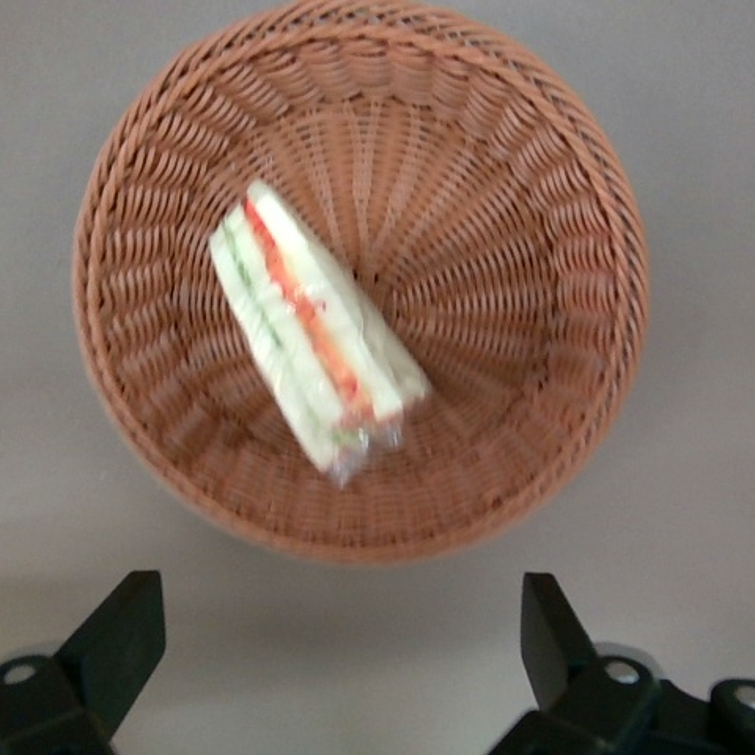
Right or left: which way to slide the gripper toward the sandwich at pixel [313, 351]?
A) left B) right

A

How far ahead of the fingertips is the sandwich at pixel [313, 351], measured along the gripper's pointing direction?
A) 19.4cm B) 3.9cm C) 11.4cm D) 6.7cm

C

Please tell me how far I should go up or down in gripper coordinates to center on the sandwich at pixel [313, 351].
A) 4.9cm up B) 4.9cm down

A

